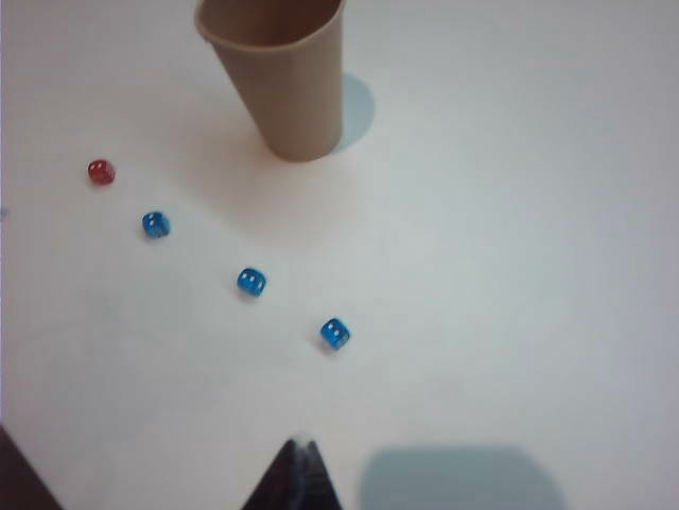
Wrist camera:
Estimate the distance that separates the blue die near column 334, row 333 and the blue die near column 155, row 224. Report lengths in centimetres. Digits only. 12.9
